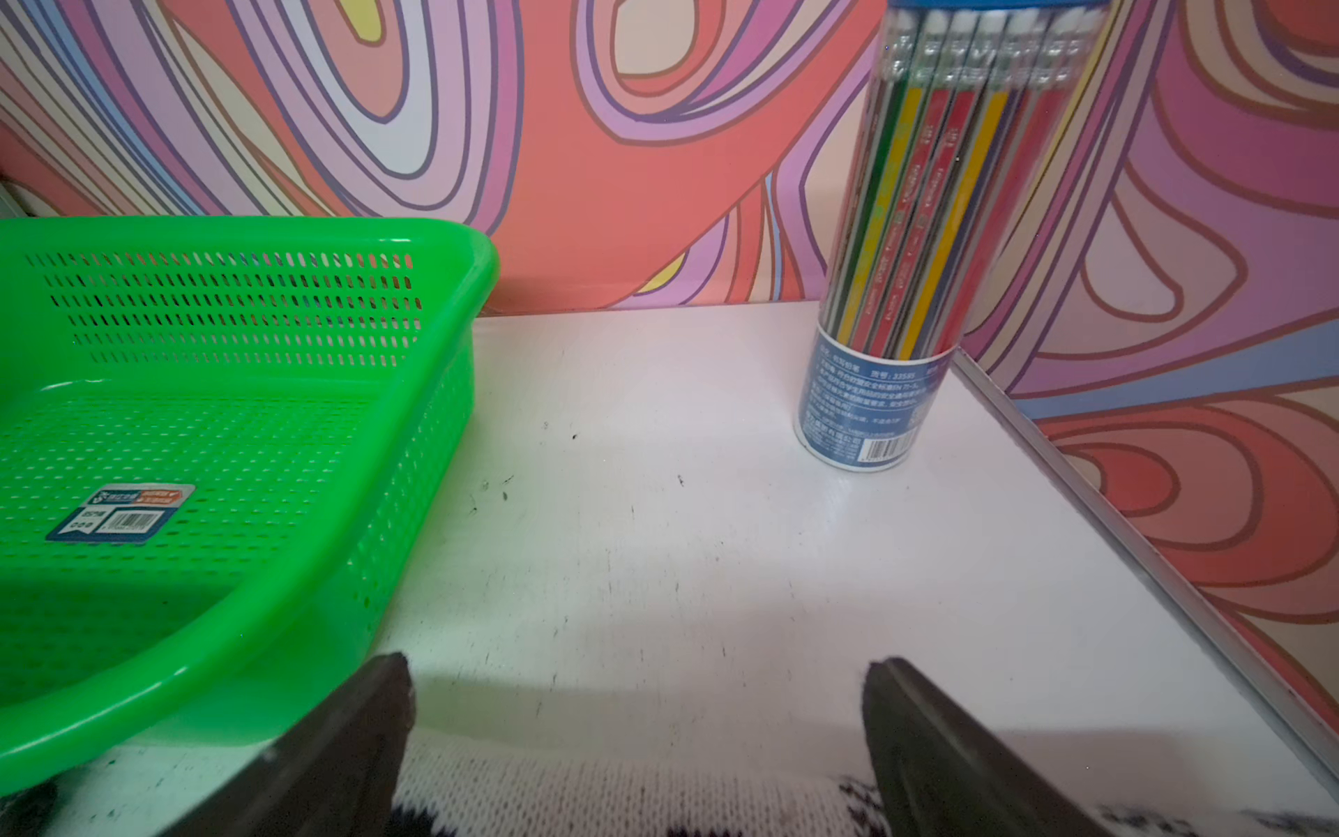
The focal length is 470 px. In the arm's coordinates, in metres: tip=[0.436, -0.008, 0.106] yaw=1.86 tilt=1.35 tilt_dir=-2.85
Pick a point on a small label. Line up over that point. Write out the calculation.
Small label: pixel (123, 513)
Spot straight below the gripper: (649, 774)
Gap right in the image ~ -0.278 m
Gap up in the image ~ 0.118 m
Image right, in the arm's axes = (cos(yaw), sin(yaw)) = (cos(1.86), sin(1.86)) = (-0.285, 0.958)
Image up, in the arm's axes = (-sin(yaw), cos(yaw)) = (-0.958, -0.285)
Move = gap right * image right + gap up * image up = -0.278 * (-0.285, 0.958) + 0.118 * (-0.958, -0.285) = (-0.034, -0.300) m
New position = tip + move = (0.436, -0.008) + (-0.034, -0.300) = (0.402, -0.308) m
Length of the move = sqrt((-0.034)**2 + (-0.300)**2) = 0.302 m
Lined up before moving (within 0.02 m)? 0.302 >= 0.02, so no
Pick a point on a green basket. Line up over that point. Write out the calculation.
Green basket: pixel (248, 358)
Spot straight below the gripper: (649, 774)
Gap right in the image ~ -0.274 m
Gap up in the image ~ 0.229 m
Image right, in the arm's axes = (cos(yaw), sin(yaw)) = (cos(1.86), sin(1.86)) = (-0.285, 0.958)
Image up, in the arm's axes = (-sin(yaw), cos(yaw)) = (-0.958, -0.285)
Move = gap right * image right + gap up * image up = -0.274 * (-0.285, 0.958) + 0.229 * (-0.958, -0.285) = (-0.141, -0.328) m
New position = tip + move = (0.436, -0.008) + (-0.141, -0.328) = (0.295, -0.336) m
Length of the move = sqrt((-0.141)**2 + (-0.328)**2) = 0.357 m
Lined up before moving (within 0.02 m)? 0.357 >= 0.02, so no
